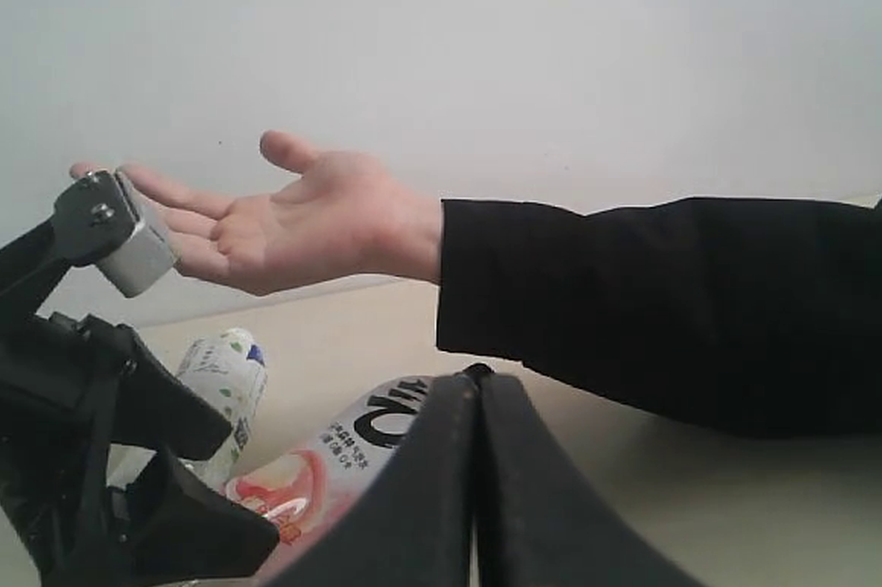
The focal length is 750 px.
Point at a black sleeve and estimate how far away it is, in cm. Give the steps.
Pixel: (753, 318)
Opposite edges: (699, 199), (699, 423)
Size in pixels = 423 − 199 = 224 px
True size ≈ 10.8 cm
Distance = focal length × true size / size in pixels = 750 × 10.8 / 224 = 36.2 cm
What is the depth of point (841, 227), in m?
0.337
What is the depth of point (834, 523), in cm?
35.3
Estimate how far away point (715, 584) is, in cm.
33.5
